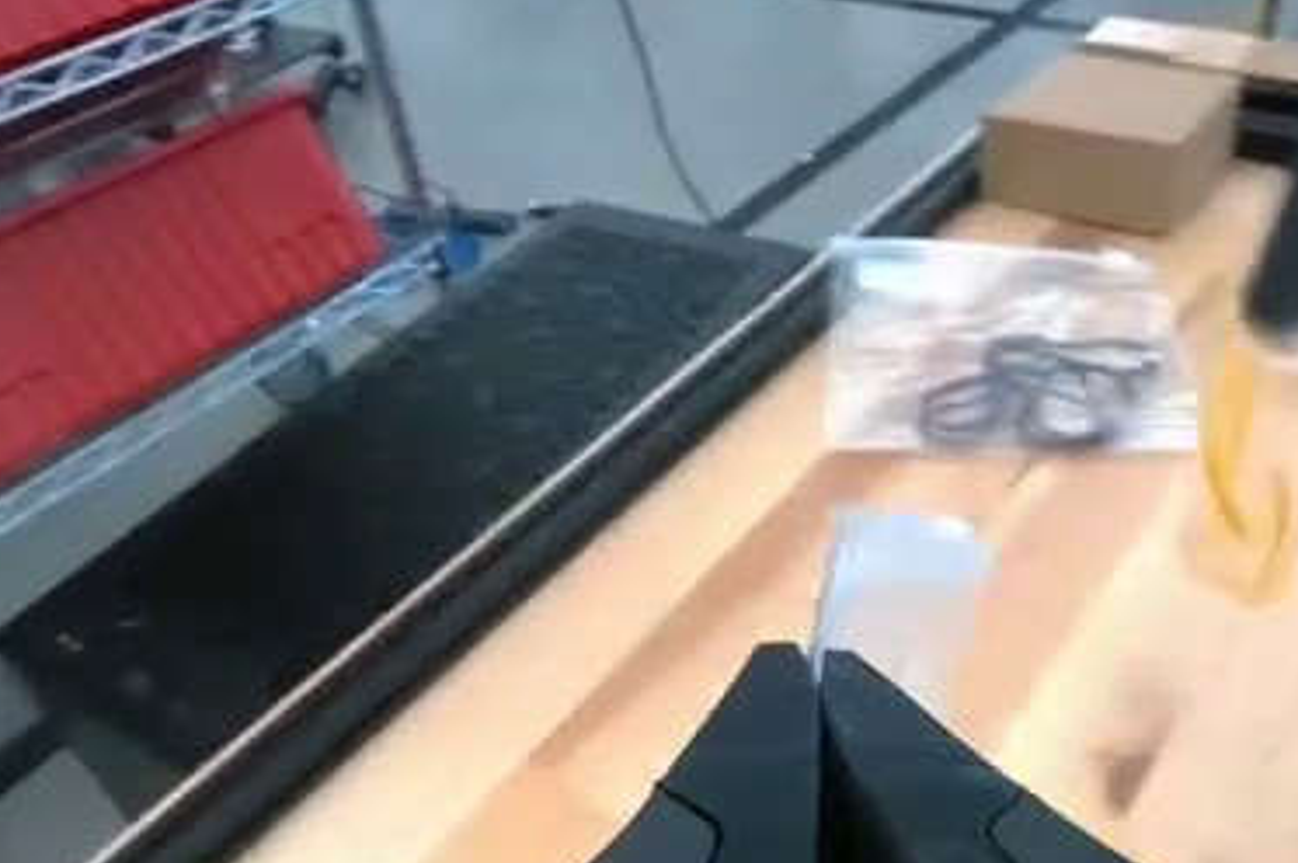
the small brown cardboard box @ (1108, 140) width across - 13.7 cm
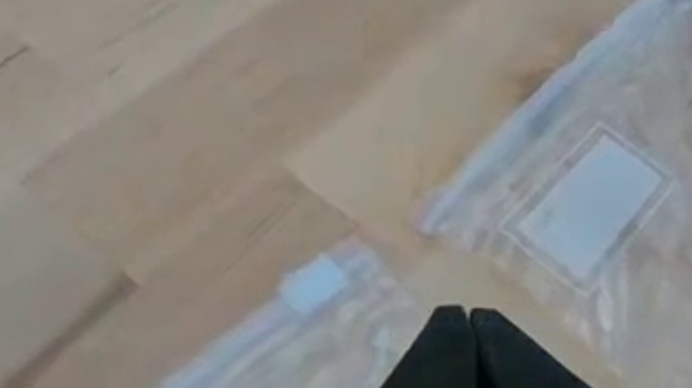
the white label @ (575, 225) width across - 2.3 cm
